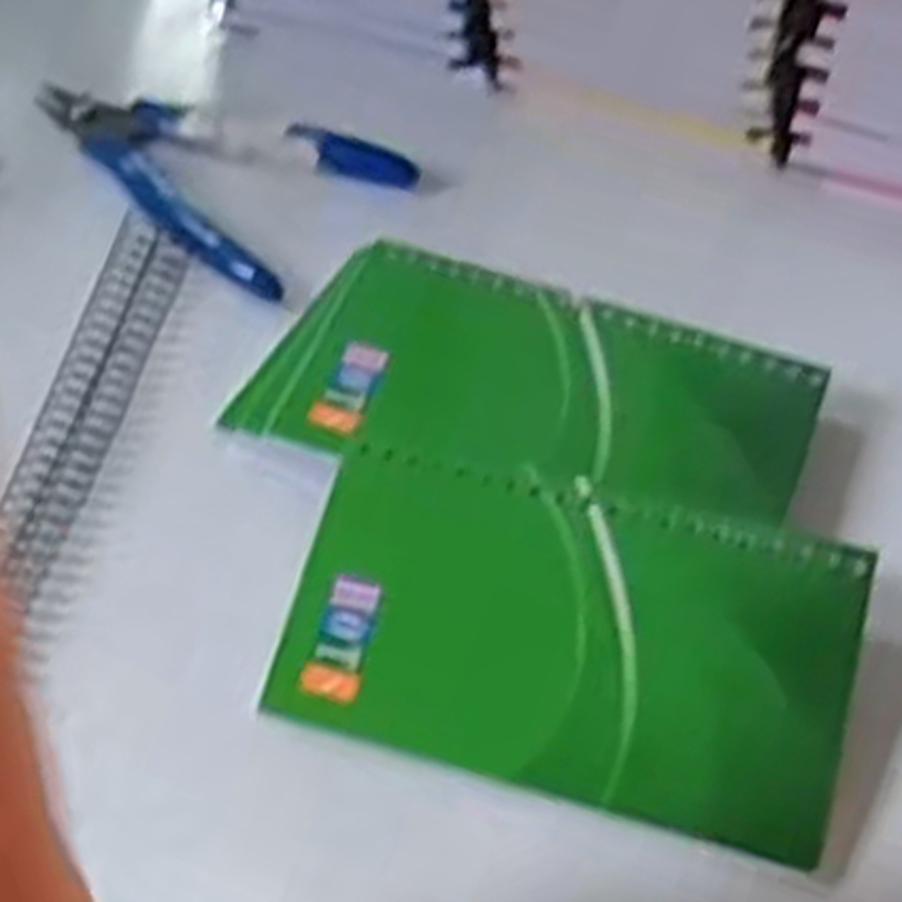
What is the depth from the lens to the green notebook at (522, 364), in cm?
44.2
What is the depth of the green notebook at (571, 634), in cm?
39.6
